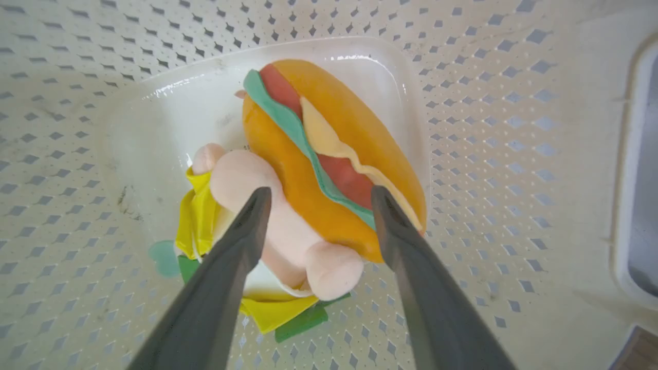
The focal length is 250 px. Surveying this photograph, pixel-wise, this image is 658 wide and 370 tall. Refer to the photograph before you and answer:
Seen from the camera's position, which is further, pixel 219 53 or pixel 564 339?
pixel 219 53

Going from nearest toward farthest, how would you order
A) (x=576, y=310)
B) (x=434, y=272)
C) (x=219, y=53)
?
(x=434, y=272) → (x=576, y=310) → (x=219, y=53)

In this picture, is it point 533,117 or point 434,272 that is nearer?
point 434,272

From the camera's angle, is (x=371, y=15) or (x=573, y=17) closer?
(x=573, y=17)

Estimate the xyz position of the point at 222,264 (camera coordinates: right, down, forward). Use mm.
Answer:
(-29, 24, 71)

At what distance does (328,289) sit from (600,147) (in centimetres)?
12.9

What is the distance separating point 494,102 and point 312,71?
10.0 centimetres

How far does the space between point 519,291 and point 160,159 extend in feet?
0.87

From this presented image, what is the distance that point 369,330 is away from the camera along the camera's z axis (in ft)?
0.55

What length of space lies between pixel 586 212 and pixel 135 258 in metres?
0.28

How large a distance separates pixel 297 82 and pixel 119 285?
191mm

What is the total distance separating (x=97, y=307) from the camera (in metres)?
0.16

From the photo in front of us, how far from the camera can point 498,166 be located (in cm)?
14.0

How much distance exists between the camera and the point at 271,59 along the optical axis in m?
0.19

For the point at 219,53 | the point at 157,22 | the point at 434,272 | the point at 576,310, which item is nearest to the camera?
the point at 434,272

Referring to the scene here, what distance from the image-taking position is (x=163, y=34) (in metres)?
0.15

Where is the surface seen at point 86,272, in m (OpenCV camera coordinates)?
(-0.161, 0.062, 0.163)

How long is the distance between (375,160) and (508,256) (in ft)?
0.32

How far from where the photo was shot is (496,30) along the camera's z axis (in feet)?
0.37

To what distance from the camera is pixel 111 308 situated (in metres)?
0.17

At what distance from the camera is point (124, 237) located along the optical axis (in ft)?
0.64

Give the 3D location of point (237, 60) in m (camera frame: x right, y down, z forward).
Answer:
(-0.067, -0.090, 0.188)

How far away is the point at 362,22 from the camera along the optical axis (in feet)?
0.53
